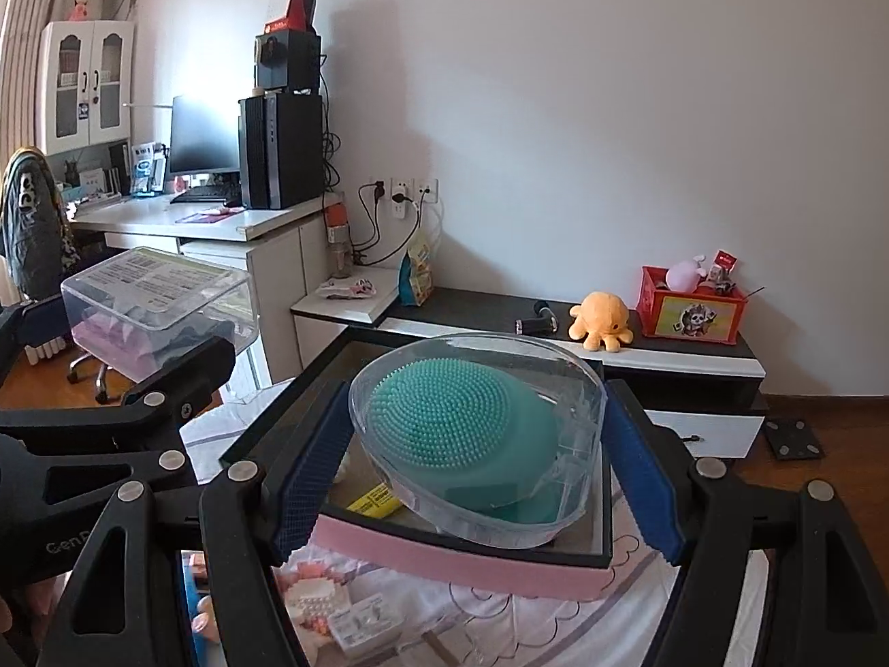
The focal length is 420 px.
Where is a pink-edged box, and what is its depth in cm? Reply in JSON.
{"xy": [461, 559], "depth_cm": 21.6}
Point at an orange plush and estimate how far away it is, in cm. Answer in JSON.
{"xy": [600, 328], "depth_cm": 114.2}
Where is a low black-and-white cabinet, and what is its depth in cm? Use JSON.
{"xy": [685, 365], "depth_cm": 106.1}
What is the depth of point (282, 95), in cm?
109.4
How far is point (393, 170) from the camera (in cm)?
142.6
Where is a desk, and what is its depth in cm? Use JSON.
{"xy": [224, 227], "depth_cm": 102.8}
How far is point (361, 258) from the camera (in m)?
1.529
